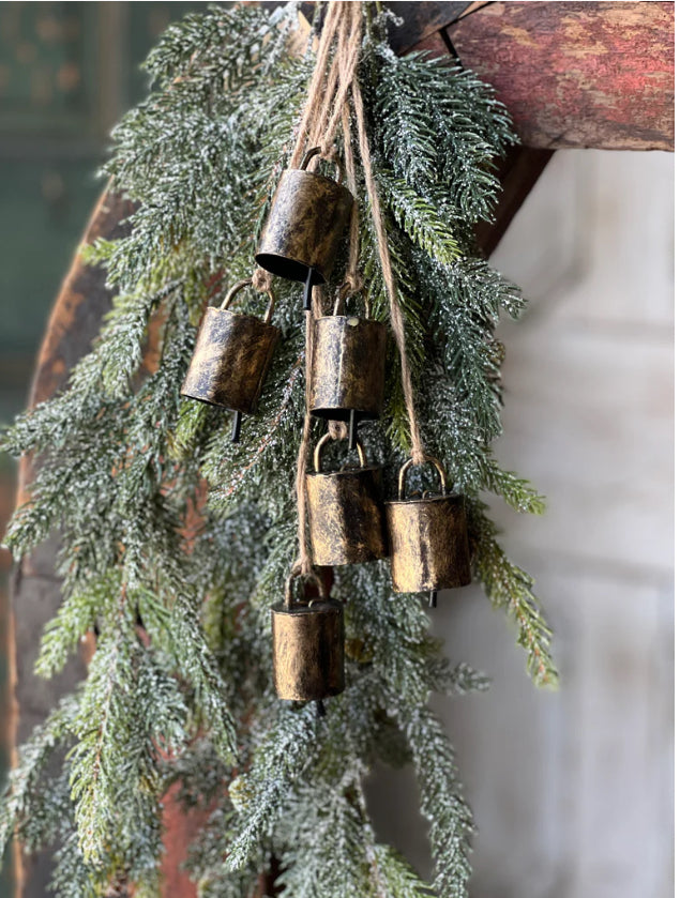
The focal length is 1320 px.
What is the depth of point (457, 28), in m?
0.765
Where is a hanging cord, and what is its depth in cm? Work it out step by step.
Location: (388, 272)
Opposite edges: (356, 79), (420, 461)
Size in pixels = √((420 − 356)² + (461 − 79)²) = 387 px
True size ≈ 21.1 cm
Depth = focal length × true size / size in pixels = 1320 × 21.1 / 387 = 72.0 cm
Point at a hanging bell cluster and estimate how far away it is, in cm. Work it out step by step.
Location: (328, 399)
Opposite edges: (285, 172), (341, 690)
Size in pixels = √((341 − 285)² + (690 − 172)²) = 521 px
True size ≈ 28.1 cm
Depth = focal length × true size / size in pixels = 1320 × 28.1 / 521 = 71.2 cm
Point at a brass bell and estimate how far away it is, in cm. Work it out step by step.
Location: (304, 226)
Opposite edges: (304, 307), (319, 147)
Size in pixels = √((319 − 304)² + (307 − 147)²) = 161 px
True size ≈ 8.5 cm
Depth = focal length × true size / size in pixels = 1320 × 8.5 / 161 = 69.7 cm
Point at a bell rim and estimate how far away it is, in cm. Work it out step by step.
Location: (297, 262)
Opposite edges: (255, 257), (327, 279)
Size in pixels = √((327 − 255)² + (279 − 257)²) = 75 px
True size ≈ 4.1 cm
Depth = focal length × true size / size in pixels = 1320 × 4.1 / 75 = 72.2 cm
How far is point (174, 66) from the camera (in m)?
0.801
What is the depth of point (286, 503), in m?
0.782
